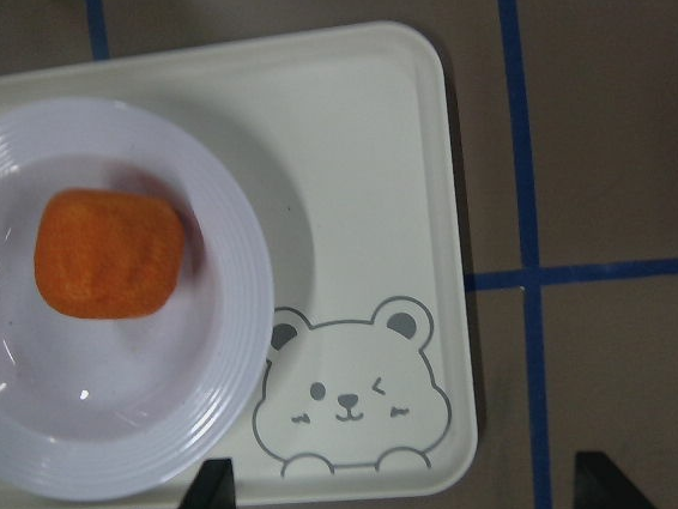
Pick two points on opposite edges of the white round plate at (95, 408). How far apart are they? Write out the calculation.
Real size ≈ 22.6 cm
Edges: (123, 104), (123, 495)
Size in pixels = 495 - 104 = 391 px
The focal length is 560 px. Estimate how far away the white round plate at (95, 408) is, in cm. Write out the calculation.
Distance from the camera = focal length × real size / size in pixels = 560 × 22.6 / 391 = 32.4 cm
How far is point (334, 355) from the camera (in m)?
0.321
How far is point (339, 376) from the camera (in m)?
0.321
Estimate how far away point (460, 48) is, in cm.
30.8
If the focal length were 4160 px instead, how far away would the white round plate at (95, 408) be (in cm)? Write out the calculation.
Distance from the camera = focal length × real size / size in pixels = 4160 × 22.6 / 391 = 240.5 cm
